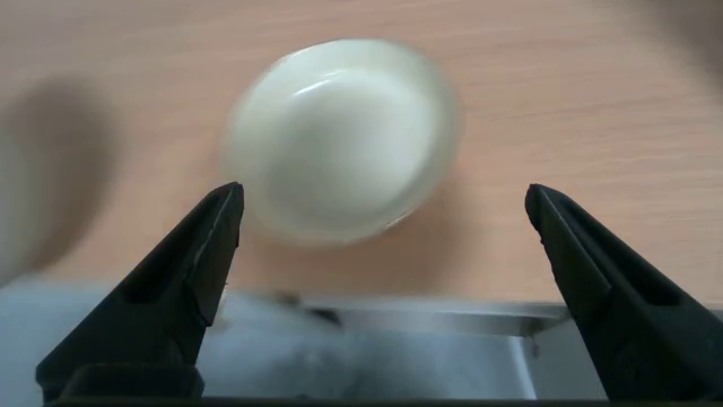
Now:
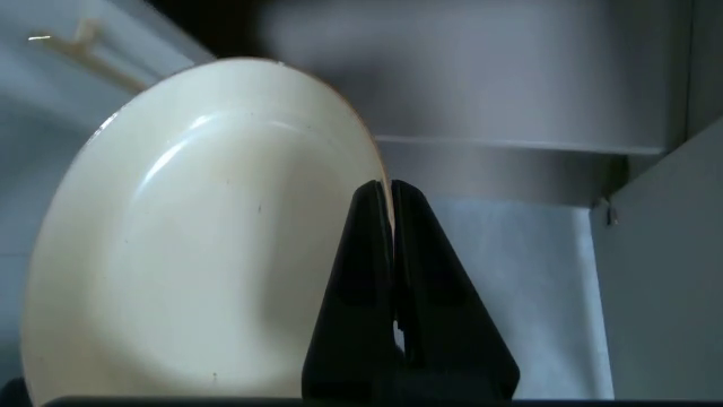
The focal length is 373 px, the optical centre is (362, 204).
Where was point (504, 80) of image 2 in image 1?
hidden
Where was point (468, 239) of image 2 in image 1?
[429, 367]
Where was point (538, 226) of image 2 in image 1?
[486, 351]
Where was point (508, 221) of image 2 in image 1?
[462, 348]
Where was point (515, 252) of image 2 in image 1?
[471, 377]
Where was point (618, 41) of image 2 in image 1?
hidden
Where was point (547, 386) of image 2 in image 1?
out of view
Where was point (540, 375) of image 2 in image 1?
out of view
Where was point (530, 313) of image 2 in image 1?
out of view
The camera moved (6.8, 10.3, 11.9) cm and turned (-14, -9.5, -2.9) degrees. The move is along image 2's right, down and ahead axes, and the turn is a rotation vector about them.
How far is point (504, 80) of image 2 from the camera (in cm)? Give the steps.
Match in image 1: hidden, so can't triangulate
Depth by eye ~ 43.1 cm
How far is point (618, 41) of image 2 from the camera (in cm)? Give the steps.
Match in image 1: hidden, so can't triangulate
Depth by eye ~ 39.4 cm
